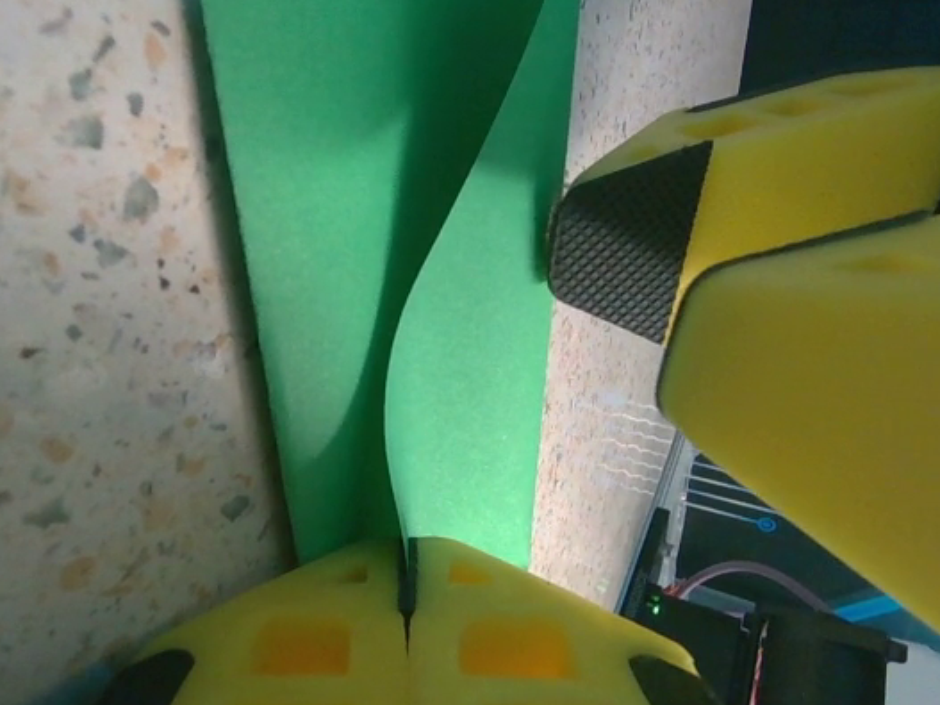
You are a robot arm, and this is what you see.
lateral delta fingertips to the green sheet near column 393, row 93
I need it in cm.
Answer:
Left by 0.2 cm
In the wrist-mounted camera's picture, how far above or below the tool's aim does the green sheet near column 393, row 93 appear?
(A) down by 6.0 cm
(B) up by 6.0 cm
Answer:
(B)
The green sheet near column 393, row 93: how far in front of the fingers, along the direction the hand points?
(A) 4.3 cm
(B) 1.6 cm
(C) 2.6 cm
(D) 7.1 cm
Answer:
(B)
